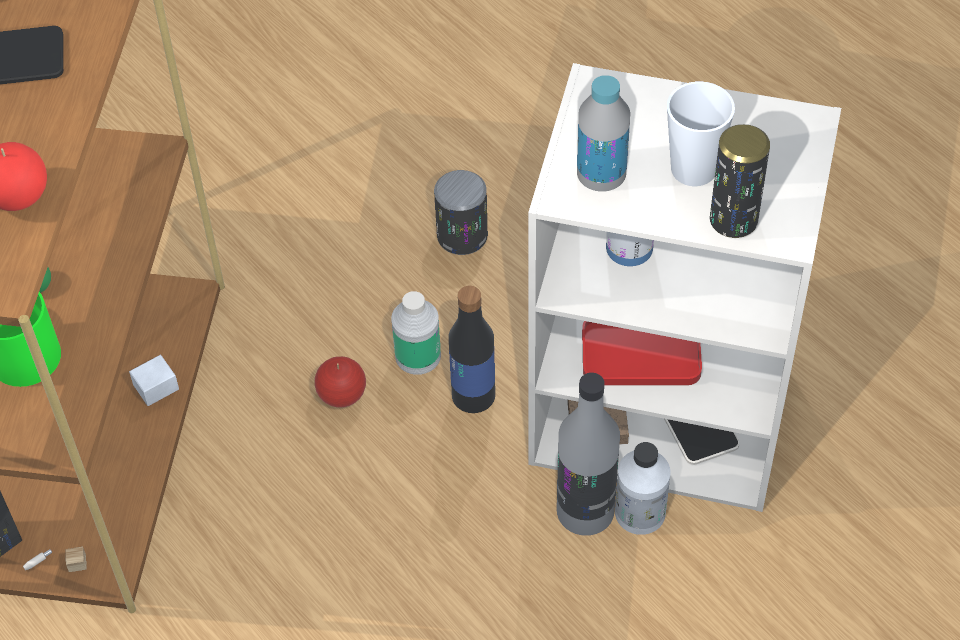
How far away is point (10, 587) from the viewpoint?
94.96 inches

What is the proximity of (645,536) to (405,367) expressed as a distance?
412 mm

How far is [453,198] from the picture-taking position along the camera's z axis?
8.684 feet

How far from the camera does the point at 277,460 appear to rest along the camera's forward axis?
8.305 ft

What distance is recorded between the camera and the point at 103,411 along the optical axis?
2194 millimetres

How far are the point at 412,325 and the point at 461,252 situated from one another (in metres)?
0.225

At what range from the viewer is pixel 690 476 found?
2.494m

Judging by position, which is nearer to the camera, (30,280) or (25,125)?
(30,280)

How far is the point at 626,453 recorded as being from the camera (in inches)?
99.08

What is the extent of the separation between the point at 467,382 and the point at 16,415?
610 millimetres

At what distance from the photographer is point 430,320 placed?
2.537 meters

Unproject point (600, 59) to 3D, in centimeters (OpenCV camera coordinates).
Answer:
(18.8, -40.7, 294.6)

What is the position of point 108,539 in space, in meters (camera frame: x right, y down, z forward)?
(-0.443, 0.262, 2.251)

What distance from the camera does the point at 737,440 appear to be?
251.5cm

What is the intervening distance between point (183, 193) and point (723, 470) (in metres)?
0.909

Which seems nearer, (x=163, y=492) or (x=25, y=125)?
(x=25, y=125)

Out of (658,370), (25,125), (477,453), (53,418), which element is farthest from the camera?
(477,453)
